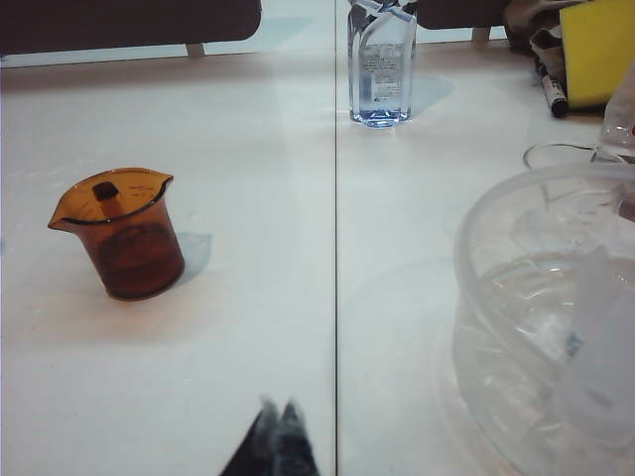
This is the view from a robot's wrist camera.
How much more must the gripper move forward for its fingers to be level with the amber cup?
5.9 in.

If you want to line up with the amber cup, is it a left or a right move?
Left.

